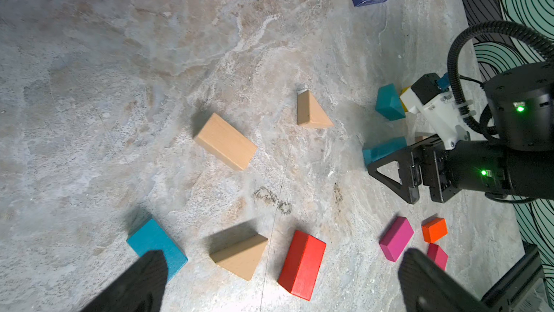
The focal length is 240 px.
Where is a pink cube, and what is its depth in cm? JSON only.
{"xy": [397, 237], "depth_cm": 36.1}
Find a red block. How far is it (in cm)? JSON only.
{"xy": [298, 273], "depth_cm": 26.4}
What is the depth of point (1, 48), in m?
0.202
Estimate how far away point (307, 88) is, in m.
0.344
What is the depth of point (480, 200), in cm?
51.2
